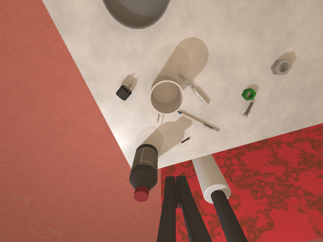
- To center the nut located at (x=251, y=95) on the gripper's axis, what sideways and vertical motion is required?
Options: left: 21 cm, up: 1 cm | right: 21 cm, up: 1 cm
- right: 21 cm, up: 1 cm
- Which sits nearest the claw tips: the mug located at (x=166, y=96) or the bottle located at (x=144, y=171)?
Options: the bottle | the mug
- the bottle
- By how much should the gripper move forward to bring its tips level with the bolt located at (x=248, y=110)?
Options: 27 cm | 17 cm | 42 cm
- 27 cm
